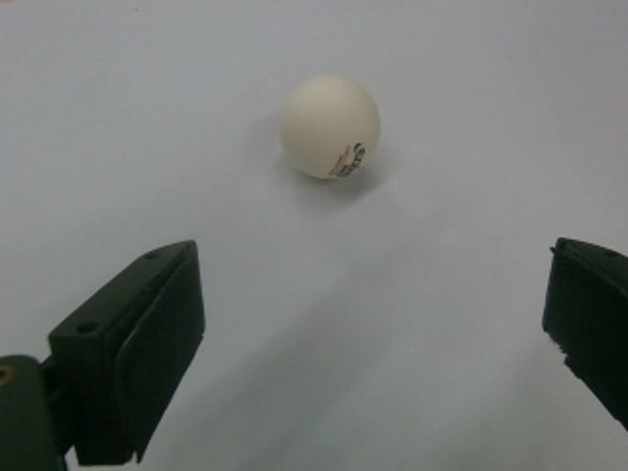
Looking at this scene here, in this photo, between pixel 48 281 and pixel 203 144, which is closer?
pixel 48 281

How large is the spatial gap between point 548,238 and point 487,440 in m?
0.087

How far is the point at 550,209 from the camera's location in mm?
180

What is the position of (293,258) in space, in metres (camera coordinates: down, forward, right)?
(0.008, 0.161, -0.008)

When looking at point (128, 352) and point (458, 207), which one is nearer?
point (128, 352)

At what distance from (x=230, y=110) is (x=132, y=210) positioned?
66 millimetres

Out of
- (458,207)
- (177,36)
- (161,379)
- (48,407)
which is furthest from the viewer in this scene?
(177,36)

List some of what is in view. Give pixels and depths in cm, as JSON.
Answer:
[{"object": "ball", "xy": [330, 126], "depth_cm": 15.4}]

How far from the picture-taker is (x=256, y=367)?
13.8cm

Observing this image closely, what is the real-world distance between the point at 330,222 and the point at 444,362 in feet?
0.219

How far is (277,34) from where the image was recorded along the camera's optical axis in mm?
235

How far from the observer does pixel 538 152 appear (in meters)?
0.198

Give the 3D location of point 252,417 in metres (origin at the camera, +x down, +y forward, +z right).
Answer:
(0.055, 0.130, -0.019)

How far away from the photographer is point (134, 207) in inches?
6.66

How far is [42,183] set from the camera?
0.567ft

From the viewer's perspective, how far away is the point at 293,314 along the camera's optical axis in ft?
0.488

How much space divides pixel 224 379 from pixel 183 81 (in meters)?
0.146

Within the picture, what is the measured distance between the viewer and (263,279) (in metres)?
0.155
